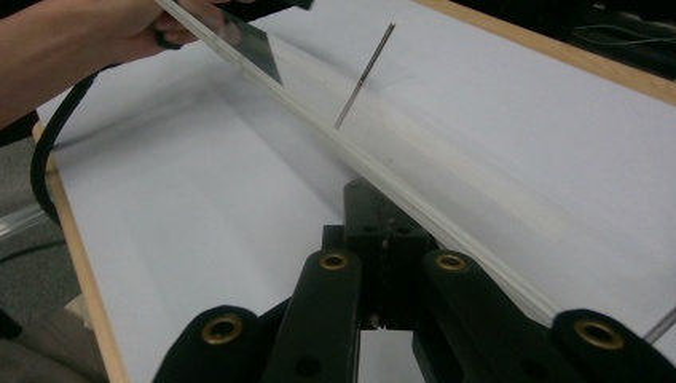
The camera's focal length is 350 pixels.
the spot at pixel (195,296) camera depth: 23 centimetres.
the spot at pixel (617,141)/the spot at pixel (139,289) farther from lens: The spot at pixel (617,141).
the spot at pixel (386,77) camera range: 39 centimetres.
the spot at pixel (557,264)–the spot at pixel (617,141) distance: 16 centimetres.
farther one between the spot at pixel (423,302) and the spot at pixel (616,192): The spot at pixel (616,192).
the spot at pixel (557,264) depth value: 24 centimetres.
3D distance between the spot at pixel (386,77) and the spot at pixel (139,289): 32 centimetres.
